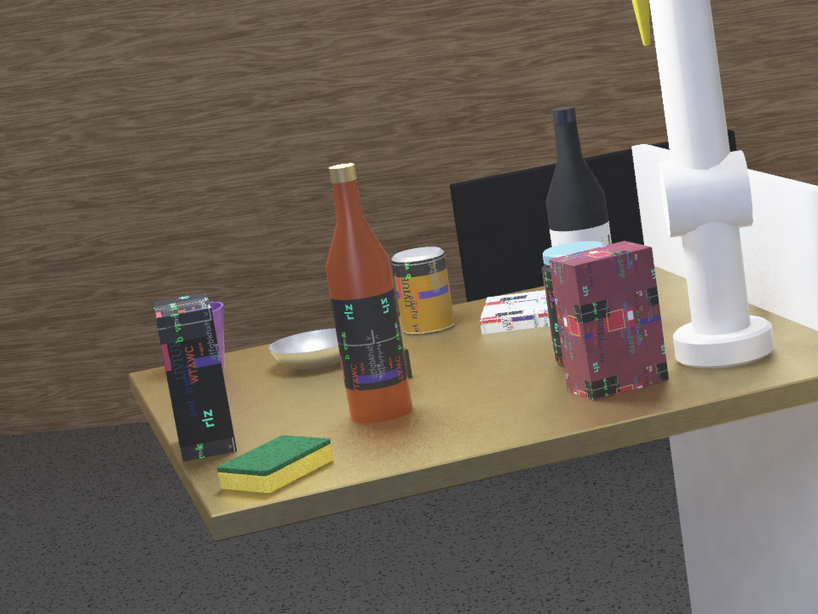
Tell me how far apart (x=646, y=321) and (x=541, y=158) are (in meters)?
3.496

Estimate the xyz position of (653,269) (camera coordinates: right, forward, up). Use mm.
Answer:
(282, 2219, 44)

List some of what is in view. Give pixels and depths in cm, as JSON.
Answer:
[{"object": "can", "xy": [423, 291], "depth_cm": 264.2}, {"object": "bottle", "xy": [365, 310], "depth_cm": 223.7}]

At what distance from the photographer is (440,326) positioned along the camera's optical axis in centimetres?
265.7

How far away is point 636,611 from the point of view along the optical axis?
400.5 centimetres

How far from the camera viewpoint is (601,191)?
2447mm

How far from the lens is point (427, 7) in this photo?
222.22 inches

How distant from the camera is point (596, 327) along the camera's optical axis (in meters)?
2.201

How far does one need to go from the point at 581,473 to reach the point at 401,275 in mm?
2389

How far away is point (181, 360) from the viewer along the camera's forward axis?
2.205m

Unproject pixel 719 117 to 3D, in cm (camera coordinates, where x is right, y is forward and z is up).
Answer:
(36.3, 224.6, 22.1)

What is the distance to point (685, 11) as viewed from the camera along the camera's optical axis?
2.227m

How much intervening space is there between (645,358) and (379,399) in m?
0.314

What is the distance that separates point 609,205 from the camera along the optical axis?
505.2 centimetres

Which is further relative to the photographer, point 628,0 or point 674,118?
point 628,0

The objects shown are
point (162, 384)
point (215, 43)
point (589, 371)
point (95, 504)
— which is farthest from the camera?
point (215, 43)

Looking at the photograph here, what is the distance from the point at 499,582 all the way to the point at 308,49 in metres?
2.072
